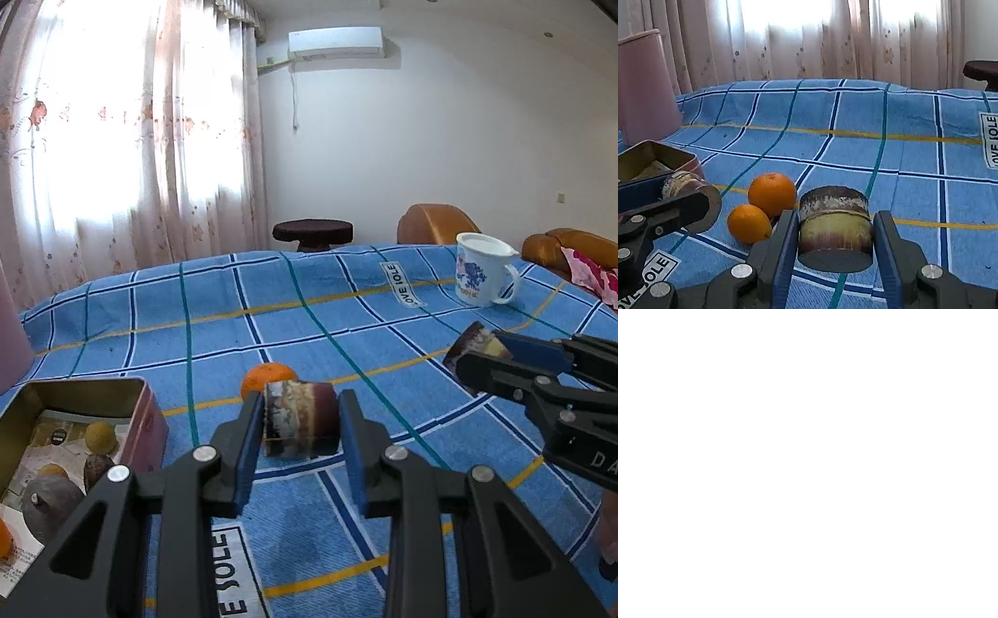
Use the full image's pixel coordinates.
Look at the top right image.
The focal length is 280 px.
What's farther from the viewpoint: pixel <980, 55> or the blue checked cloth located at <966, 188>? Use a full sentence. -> Comparing pixel <980, 55> with the blue checked cloth located at <966, 188>, the object at greater depth is pixel <980, 55>.
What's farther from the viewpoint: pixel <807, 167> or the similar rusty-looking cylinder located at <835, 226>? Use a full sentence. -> Comparing pixel <807, 167> with the similar rusty-looking cylinder located at <835, 226>, the object at greater depth is pixel <807, 167>.
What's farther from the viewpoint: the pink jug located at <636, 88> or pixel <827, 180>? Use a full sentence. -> Comparing the pink jug located at <636, 88> with pixel <827, 180>, the object at greater depth is the pink jug located at <636, 88>.
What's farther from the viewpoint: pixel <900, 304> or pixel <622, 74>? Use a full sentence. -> Comparing pixel <900, 304> with pixel <622, 74>, the object at greater depth is pixel <622, 74>.
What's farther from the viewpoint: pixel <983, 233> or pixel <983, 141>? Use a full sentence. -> Comparing pixel <983, 233> with pixel <983, 141>, the object at greater depth is pixel <983, 141>.
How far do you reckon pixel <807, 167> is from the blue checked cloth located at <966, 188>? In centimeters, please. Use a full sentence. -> A string stretched from pixel <807, 167> to the blue checked cloth located at <966, 188> would measure 18.5 cm.
